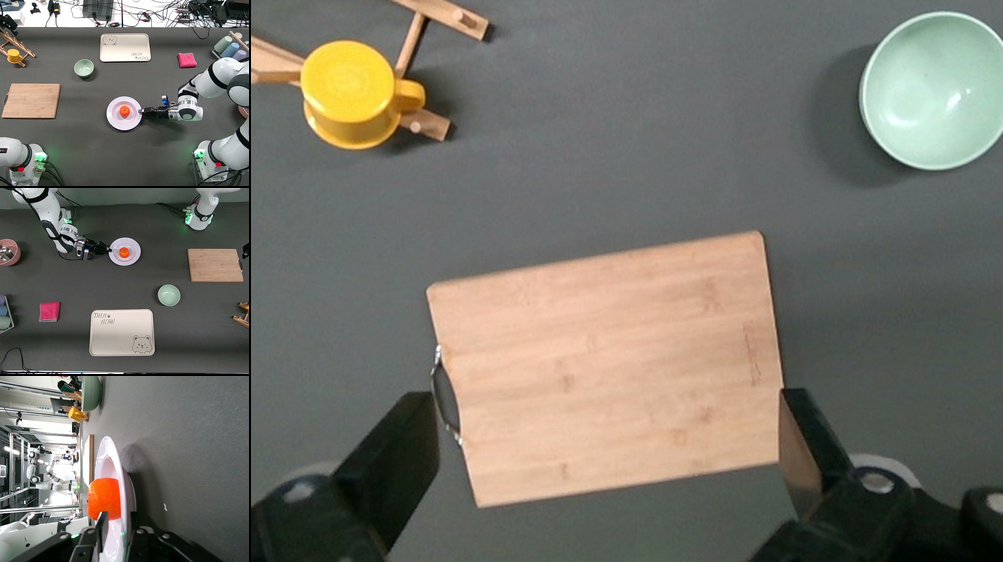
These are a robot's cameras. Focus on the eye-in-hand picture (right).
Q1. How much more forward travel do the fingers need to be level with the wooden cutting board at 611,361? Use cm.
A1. 40.5 cm

